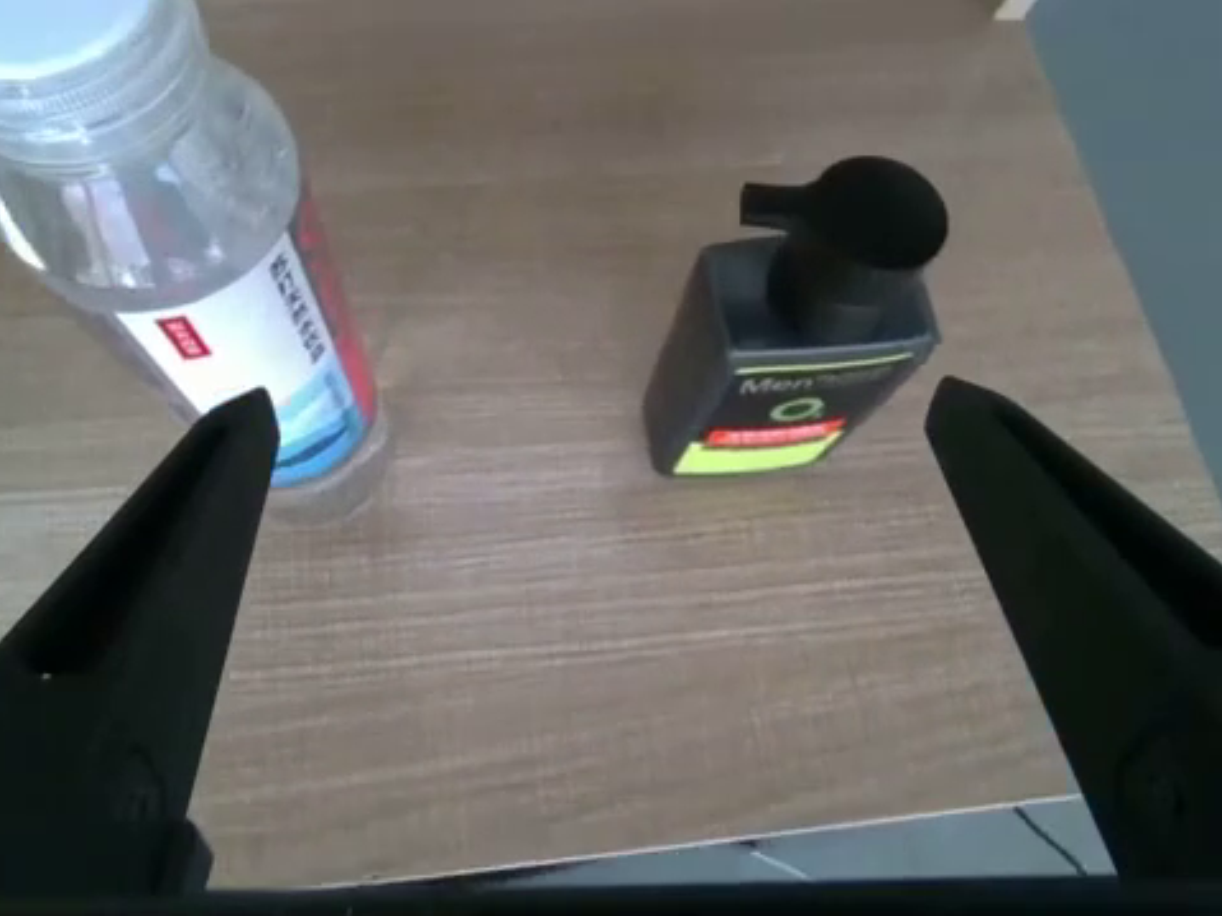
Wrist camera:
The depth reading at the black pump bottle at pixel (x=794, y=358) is 0.240 m.
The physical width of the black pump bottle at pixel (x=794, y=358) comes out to 0.072 m.
